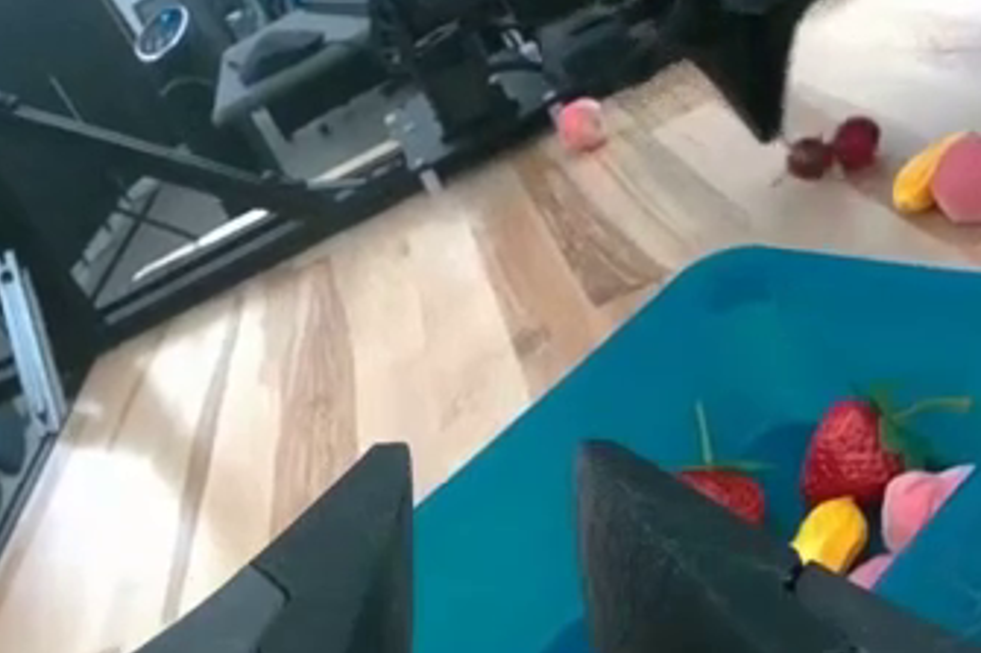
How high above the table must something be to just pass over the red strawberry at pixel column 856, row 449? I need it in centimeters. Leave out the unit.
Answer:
3
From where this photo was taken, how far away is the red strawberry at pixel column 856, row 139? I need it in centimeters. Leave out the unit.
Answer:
45
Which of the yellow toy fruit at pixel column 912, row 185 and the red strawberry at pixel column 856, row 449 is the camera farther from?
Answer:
yellow toy fruit
